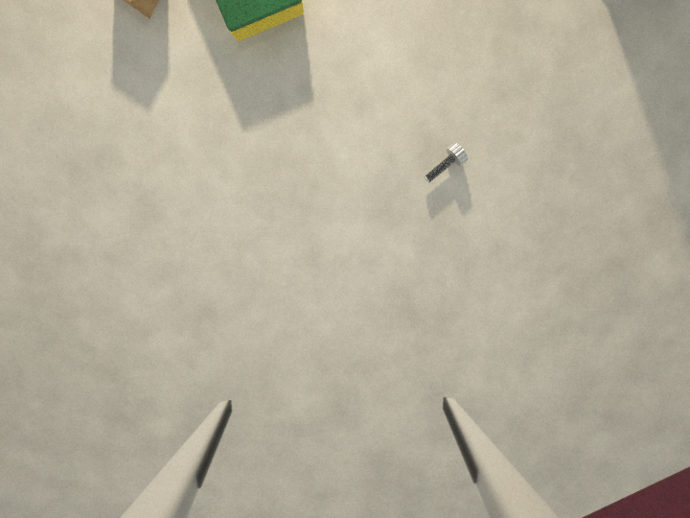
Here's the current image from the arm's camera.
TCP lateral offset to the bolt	118 mm right
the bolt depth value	398 mm
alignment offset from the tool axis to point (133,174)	216 mm left, 54 mm up
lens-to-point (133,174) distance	399 mm
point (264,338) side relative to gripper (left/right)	Left
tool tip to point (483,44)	406 mm
